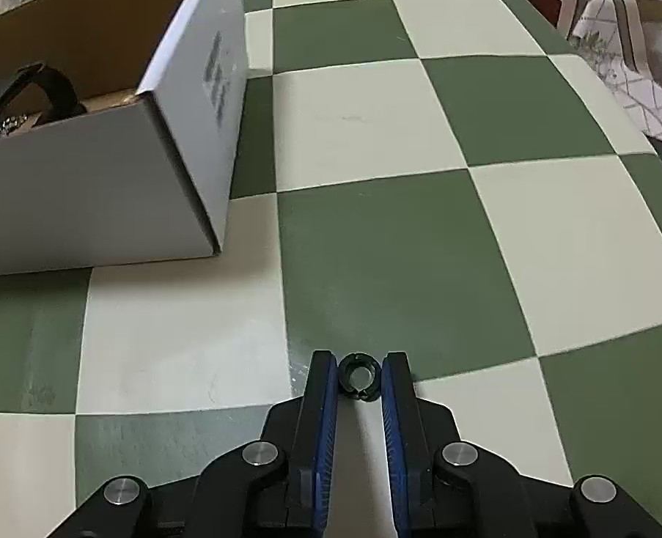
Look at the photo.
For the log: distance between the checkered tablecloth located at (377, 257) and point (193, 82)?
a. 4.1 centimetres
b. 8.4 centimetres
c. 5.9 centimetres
b

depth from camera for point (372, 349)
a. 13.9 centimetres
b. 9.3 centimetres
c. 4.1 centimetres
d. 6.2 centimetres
a

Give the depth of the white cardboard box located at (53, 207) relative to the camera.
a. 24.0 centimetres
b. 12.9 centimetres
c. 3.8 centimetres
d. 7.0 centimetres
b

